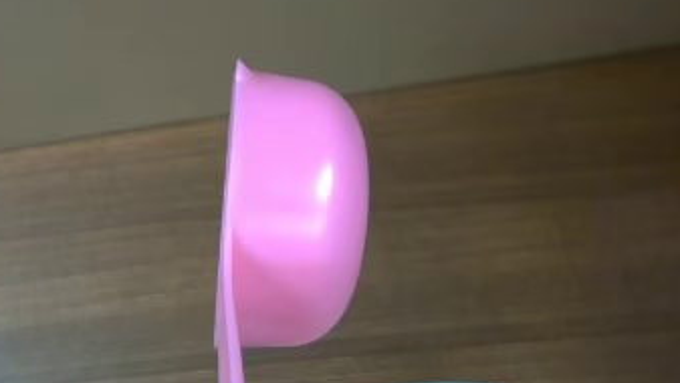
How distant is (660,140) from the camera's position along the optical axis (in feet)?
1.944

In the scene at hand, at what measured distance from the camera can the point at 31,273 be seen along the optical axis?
51.2 centimetres

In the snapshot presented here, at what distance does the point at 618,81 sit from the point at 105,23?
1.455 ft

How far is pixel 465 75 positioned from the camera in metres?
0.624

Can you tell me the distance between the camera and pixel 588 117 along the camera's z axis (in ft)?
1.983

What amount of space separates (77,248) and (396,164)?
11.00 inches

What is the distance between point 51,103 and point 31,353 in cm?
21.1

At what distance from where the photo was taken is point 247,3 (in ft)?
1.623

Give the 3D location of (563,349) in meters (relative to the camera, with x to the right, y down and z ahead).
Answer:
(0.162, 0.117, 0.492)

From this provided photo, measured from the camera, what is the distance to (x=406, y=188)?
0.562 m

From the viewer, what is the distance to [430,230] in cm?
54.1

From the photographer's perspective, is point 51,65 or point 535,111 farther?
point 535,111

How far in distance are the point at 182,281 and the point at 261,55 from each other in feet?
0.643

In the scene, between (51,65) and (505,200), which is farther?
(505,200)

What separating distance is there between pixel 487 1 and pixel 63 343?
43.0cm

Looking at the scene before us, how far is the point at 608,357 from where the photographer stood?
489 mm

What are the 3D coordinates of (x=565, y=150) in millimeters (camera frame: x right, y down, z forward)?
(188, -33, 586)

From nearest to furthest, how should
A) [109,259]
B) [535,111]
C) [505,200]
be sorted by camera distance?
[109,259]
[505,200]
[535,111]

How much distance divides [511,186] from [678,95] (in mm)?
179

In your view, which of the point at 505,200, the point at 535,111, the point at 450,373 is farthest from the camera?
the point at 535,111

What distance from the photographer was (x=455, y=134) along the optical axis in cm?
59.2

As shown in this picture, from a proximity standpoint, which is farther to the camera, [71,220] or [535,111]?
[535,111]

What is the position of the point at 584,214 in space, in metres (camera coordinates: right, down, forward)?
(0.193, 0.020, 0.552)
